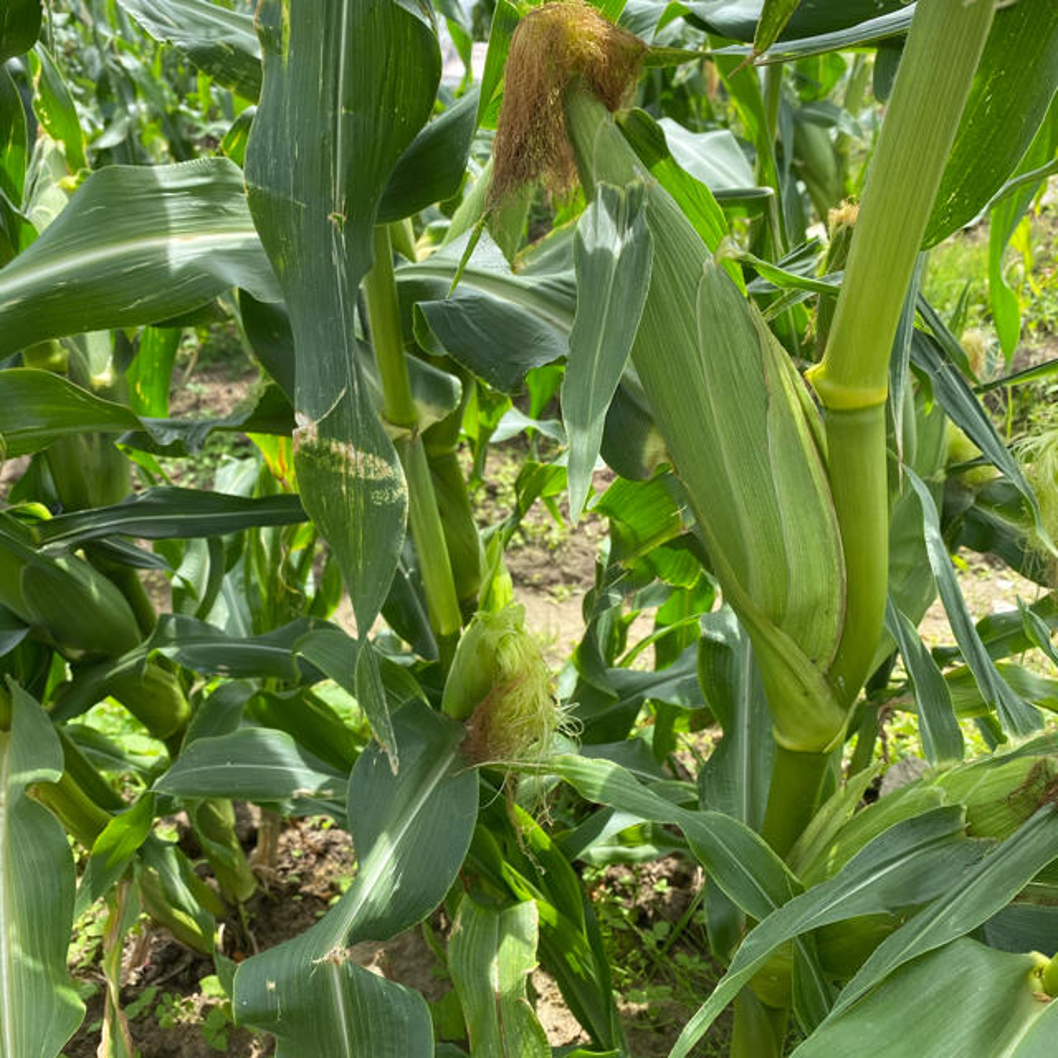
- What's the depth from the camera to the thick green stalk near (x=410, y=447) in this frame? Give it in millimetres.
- 893 mm
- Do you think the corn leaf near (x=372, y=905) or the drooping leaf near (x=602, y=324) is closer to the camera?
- the drooping leaf
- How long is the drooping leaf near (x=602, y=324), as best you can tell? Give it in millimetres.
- 144 mm
